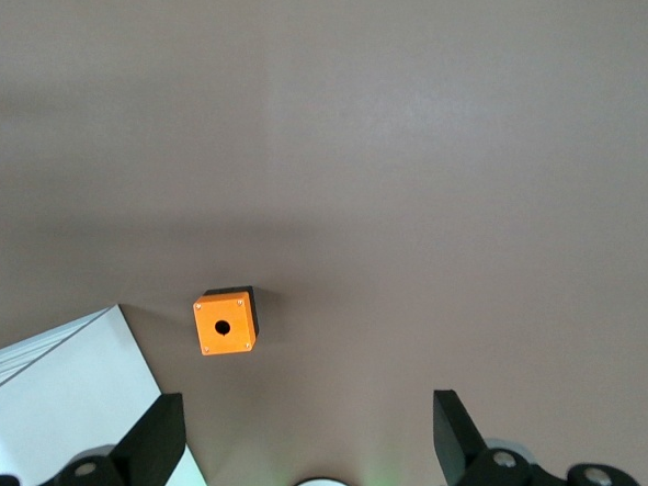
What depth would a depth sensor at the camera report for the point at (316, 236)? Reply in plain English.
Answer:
Depth: 630 mm.
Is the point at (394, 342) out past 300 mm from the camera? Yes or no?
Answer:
yes
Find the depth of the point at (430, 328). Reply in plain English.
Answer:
Around 654 mm.
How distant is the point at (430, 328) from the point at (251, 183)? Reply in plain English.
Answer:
I'd say 349 mm.
